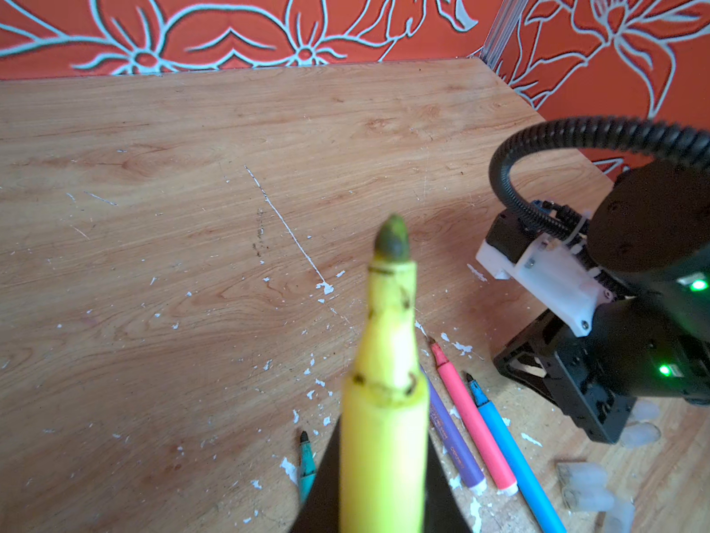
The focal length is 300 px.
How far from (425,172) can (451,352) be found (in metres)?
0.237

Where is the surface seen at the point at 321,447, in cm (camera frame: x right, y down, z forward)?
(-2.4, 12.7, 23.1)

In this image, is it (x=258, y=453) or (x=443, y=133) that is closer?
(x=258, y=453)

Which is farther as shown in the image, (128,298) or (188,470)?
(128,298)

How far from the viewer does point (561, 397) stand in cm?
19.0

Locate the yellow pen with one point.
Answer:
(385, 405)

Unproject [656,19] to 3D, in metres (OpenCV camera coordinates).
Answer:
(0.489, -0.373, 0.438)

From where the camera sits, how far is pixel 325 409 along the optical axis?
245 millimetres

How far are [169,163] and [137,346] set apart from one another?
0.192 metres

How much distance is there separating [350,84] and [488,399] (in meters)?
0.471

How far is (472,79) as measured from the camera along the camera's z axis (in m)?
0.581

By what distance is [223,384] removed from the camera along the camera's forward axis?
24.2cm

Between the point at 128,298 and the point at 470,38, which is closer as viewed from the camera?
the point at 128,298

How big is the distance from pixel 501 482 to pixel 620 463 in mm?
129

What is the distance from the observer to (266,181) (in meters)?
0.351

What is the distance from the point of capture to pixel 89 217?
29.2 centimetres

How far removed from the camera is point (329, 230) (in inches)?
13.08

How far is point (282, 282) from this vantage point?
29.2 centimetres
